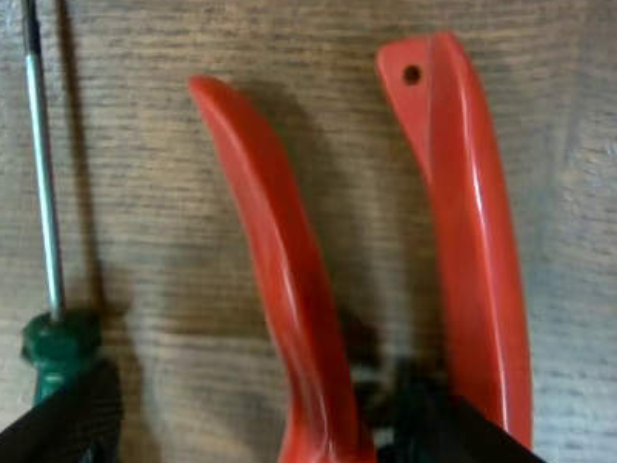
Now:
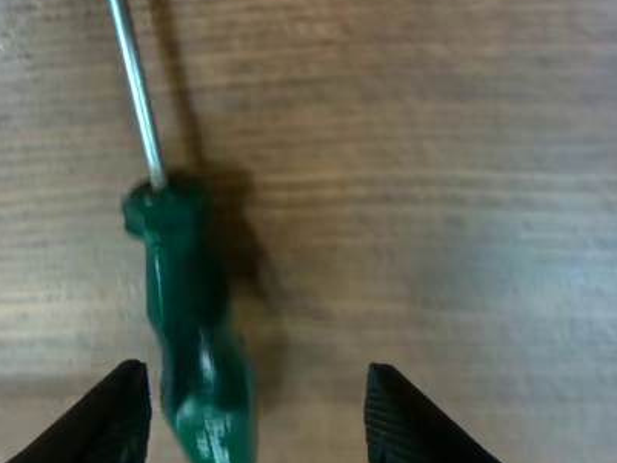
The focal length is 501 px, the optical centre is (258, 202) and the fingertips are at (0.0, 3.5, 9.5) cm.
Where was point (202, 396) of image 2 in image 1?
out of view
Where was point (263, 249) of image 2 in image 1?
[147, 381]
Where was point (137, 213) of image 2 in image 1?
[31, 340]
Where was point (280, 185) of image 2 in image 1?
[165, 329]
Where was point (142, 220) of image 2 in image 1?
[34, 347]
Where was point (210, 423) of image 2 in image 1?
out of view
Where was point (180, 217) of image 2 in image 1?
[69, 349]
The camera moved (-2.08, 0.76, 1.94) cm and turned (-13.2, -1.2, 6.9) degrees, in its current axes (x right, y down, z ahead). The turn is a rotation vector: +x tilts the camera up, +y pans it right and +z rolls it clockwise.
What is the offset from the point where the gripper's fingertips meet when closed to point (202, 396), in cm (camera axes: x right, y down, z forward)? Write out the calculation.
Match in image 1: out of view, so can't triangulate
Depth ≈ 9.7 cm
Right of the camera = (x - centre x) * depth / focal length = (202 - 258) * 9.7 / 501 = -1.1 cm
Down from the camera = (y - centre y) * depth / focal length = (396 - 202) * 9.7 / 501 = 3.8 cm
Offset = (right, down, depth) - fingertips = (-1.1, 3.8, 9.7) - (0.0, 3.5, 9.5) = (-1.1, 0.3, 0.2) cm
Between the fingers? yes
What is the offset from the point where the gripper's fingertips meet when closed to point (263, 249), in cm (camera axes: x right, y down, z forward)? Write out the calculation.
Match in image 1: (147, 381)
Lens distortion: small
With the camera's turn undone = (147, 381) rotated by (13.2, 1.2, -6.9) degrees = (178, 269)
Parallax in x = 178 - 263 = -85 px
Pixels from centre = 178 - 258 = -80 px
Depth = (focal length * move right - pixels from centre * move ahead) / parallax = (501 * (-2.08) - (-80) * 1.94) / (-85) = (-1042.08 - (-155.2)) / (-85) = -886.88 / (-85) = 10.4 cm
Right of the camera = (x - centre x) * depth / focal length = (263 - 258) * 10.4 / 501 = 0.1 cm
Down from the camera = (y - centre y) * depth / focal length = (249 - 202) * 10.4 / 501 = 1.0 cm
Offset = (right, down, depth) - fingertips = (0.1, 1.0, 10.4) - (0.0, 3.5, 9.5) = (0.1, -2.5, 0.9) cm
Between the fingers? no
